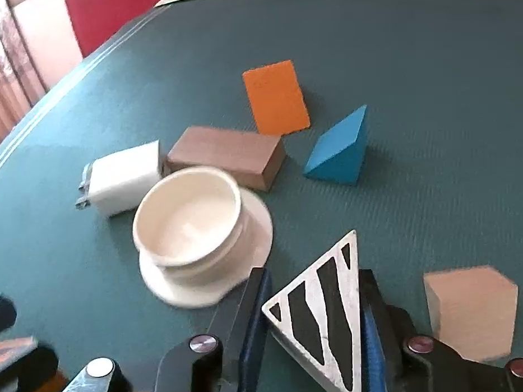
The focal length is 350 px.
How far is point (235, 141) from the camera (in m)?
0.175
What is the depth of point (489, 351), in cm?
10.1
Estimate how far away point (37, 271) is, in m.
0.149
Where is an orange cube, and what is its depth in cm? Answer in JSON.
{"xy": [272, 87], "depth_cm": 19.2}
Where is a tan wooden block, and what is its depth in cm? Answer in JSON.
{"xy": [253, 158], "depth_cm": 16.5}
